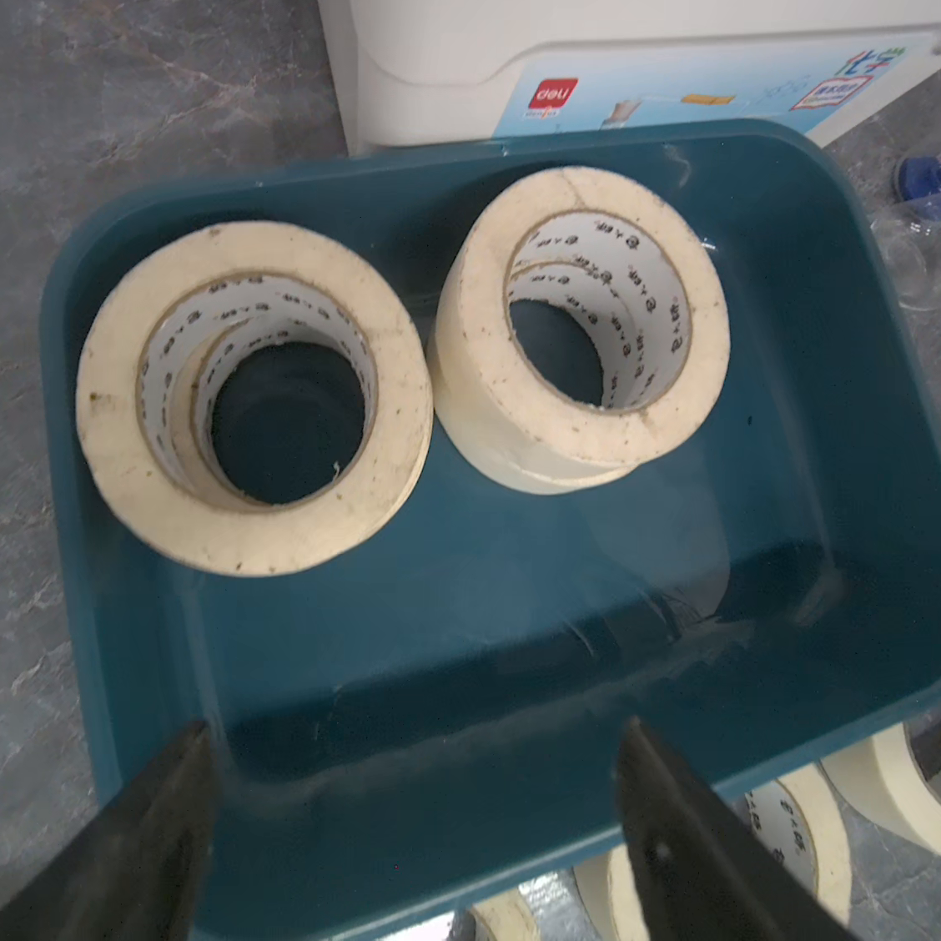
Which way should the gripper move sideways to line up with the dark teal storage box at x=750, y=595, left or right?
Options: right | left
right

If the gripper were moved 24 cm forward, would its fingertips stop short of the dark teal storage box at x=750, y=595?
Options: No | Yes
No

